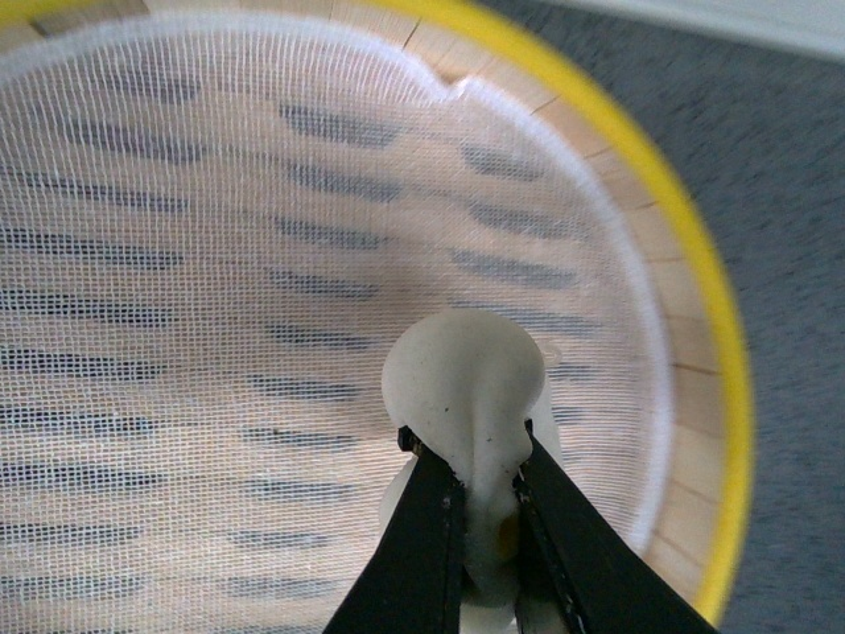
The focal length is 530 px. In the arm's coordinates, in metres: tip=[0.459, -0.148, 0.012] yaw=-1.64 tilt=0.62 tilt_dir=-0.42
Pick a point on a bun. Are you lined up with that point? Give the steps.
Bun: at (462, 377)
Where the gripper would land if it went straight down: (475, 420)
Offset right in the image ≈ -0.009 m
Offset up in the image ≈ 0.009 m
Image right, in the arm's axes = (cos(yaw), sin(yaw)) = (cos(-1.64), sin(-1.64)) = (-0.069, -0.998)
Image up, in the arm's axes = (-sin(yaw), cos(yaw)) = (0.998, -0.069)
Move = offset right × image right + offset up × image up = -0.009 × (-0.069, -0.998) + 0.009 × (0.998, -0.069) = (0.010, 0.008) m
New position = tip + move = (0.459, -0.148) + (0.010, 0.008) = (0.469, -0.140) m
Length of the move = √(0.010² + 0.008²) = 0.013 m
Lined up (within 0.02 m)? 0.013 < 0.02, so yes
